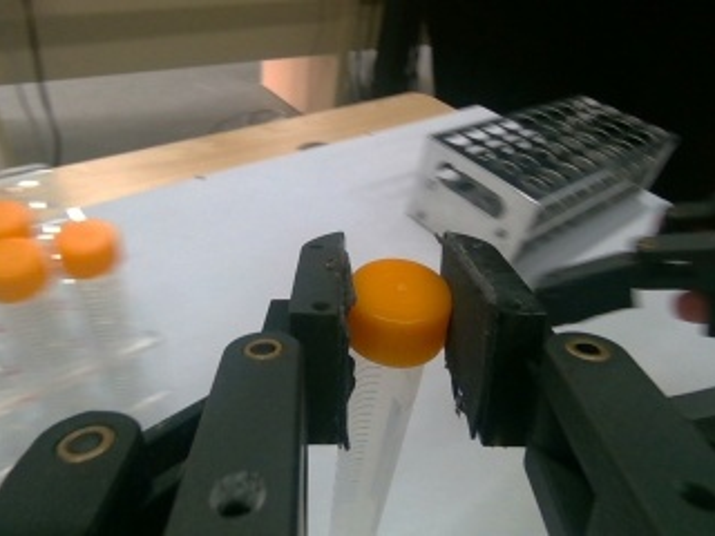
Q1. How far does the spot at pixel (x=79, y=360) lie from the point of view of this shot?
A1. Close to 18.3 centimetres.

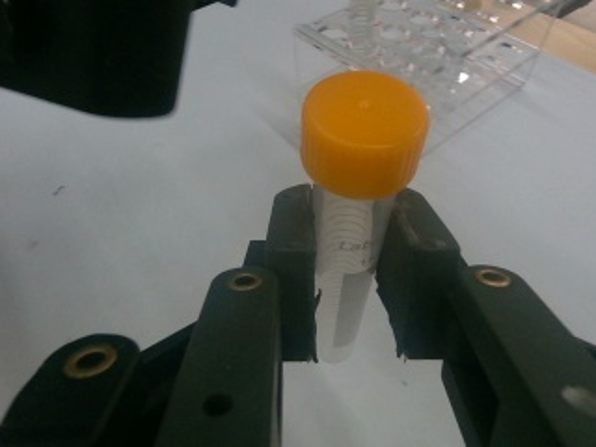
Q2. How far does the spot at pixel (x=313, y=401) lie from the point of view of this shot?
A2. Close to 17.6 centimetres.

